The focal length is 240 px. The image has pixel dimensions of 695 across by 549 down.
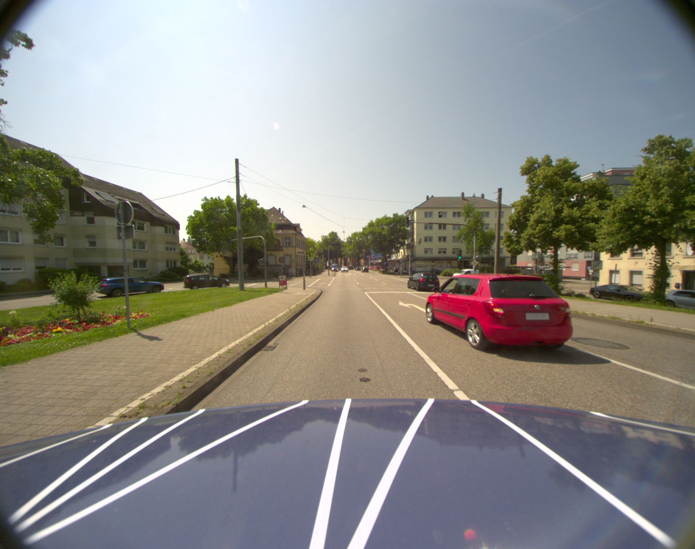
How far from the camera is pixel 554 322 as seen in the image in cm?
338

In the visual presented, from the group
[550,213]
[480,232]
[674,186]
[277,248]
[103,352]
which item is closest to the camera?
[103,352]

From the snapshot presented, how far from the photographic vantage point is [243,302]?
1234cm

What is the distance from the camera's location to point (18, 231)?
936 inches

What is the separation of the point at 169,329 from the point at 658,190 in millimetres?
22002

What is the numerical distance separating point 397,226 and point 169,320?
51326 mm

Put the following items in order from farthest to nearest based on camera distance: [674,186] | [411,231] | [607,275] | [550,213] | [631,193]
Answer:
[411,231]
[607,275]
[550,213]
[631,193]
[674,186]

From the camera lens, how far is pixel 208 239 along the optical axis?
3670 cm

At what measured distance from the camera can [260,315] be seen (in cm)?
923

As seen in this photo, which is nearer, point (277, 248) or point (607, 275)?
point (607, 275)

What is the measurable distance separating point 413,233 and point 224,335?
2269 inches

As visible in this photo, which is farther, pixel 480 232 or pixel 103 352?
pixel 480 232

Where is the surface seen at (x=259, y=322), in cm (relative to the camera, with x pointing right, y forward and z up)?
(-292, 793, -148)

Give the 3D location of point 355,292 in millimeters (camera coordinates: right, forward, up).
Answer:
(503, 19983, -1214)

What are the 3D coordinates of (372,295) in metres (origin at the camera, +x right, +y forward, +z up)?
(1.67, 17.26, -1.27)

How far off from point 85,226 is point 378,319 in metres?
39.3

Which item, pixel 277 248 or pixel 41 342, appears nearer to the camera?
pixel 41 342

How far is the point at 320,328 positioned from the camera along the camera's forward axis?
7.60 meters

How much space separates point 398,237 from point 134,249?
46.8 metres

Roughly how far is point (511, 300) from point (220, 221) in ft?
129

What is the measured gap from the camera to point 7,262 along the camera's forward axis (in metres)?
23.1

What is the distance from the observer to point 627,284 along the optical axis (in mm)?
24185

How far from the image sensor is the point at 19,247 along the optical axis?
23.8 metres
